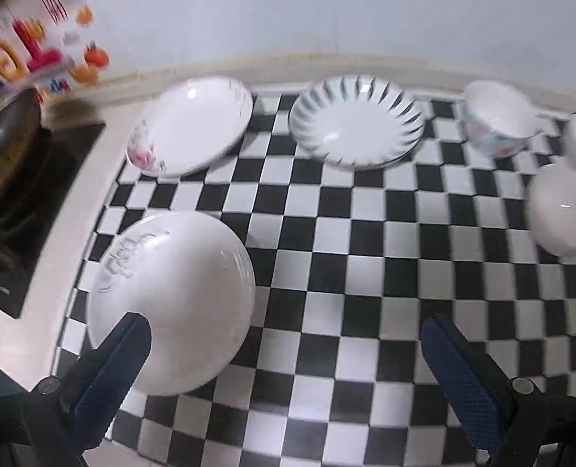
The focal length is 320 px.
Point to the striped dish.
(357,121)
